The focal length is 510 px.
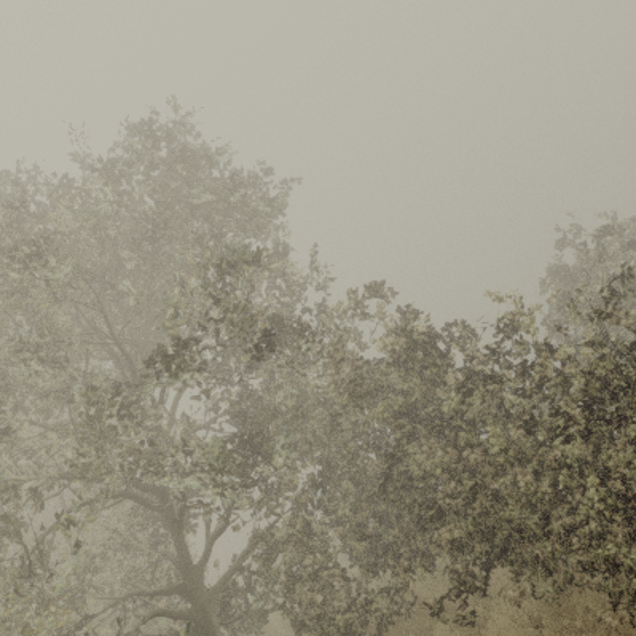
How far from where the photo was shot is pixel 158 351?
28.3ft

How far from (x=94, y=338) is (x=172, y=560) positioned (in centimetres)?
488

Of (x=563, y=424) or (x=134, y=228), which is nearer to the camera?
(x=563, y=424)

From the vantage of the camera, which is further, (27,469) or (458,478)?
(27,469)

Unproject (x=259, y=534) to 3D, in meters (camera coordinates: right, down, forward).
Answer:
(-1.24, 4.29, 10.97)

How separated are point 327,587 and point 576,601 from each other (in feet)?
14.9

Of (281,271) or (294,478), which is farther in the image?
(281,271)

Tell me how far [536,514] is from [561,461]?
191cm

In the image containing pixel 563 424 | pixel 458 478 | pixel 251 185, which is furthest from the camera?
pixel 251 185

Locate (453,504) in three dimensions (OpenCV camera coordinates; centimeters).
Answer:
(216, 294, 888)

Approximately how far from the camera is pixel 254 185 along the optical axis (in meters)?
12.4

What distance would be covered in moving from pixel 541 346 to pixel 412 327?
2.23m

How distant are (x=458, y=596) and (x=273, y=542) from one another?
14.0ft

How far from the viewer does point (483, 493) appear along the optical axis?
9.80m

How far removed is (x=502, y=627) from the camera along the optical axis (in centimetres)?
911

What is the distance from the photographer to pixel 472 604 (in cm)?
1105

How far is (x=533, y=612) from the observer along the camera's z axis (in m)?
9.42

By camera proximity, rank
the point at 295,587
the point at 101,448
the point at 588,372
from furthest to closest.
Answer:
1. the point at 295,587
2. the point at 101,448
3. the point at 588,372

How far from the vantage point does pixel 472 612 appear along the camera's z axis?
9116 millimetres

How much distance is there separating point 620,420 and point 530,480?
1476 millimetres

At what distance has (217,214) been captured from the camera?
1158 cm

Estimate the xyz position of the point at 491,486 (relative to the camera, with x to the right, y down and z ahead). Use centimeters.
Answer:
(261, 249, 833)

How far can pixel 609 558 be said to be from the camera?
7203mm
